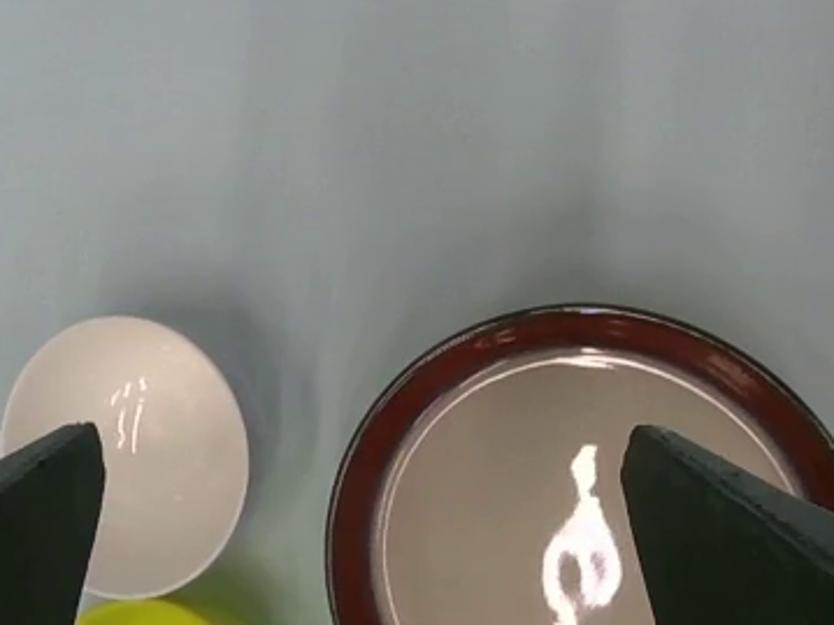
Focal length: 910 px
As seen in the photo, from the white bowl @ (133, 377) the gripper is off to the right.
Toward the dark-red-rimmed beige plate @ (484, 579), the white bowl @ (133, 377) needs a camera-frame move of 15.7 cm right, 8.1 cm down and 4.9 cm back.
